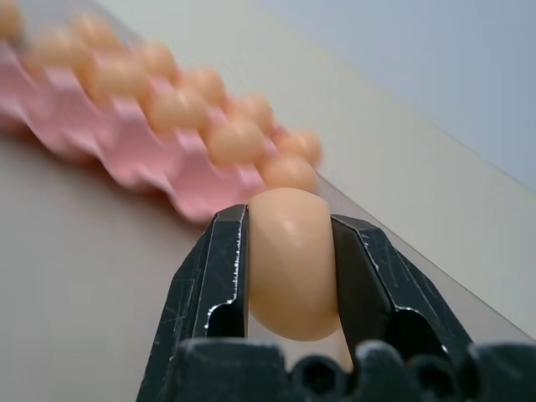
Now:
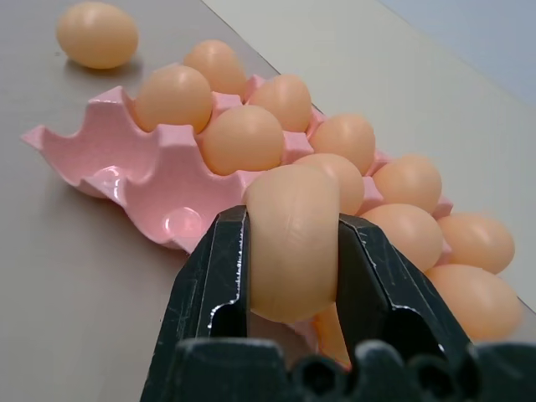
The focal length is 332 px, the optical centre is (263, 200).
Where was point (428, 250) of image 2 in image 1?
[238, 144]
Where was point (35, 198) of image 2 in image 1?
out of view
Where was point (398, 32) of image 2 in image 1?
[259, 31]
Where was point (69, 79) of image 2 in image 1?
out of view
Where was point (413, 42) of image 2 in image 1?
[272, 39]
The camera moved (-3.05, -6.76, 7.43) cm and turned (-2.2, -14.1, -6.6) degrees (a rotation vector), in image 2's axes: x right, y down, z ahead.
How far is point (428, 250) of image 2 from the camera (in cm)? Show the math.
Same point in image 1: (238, 144)
Lens distortion: small
Corrected for the turn = (238, 144) rotated by (2.2, 14.1, 6.6) degrees = (328, 132)
Shift in y = 132 - 250 = -118 px
Pixels from centre = 132 - 200 = -68 px
Depth = (focal length * move down - pixels from centre * move ahead) / shift = (332 * (-6.76) - (-68) * 7.43) / (-118) = (-2244.32 - (-505.24)) / (-118) = -1739.08 / (-118) = 14.7 cm
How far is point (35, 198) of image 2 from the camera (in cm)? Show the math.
Same point in image 1: out of view, so can't triangulate
Depth ~ 15.2 cm
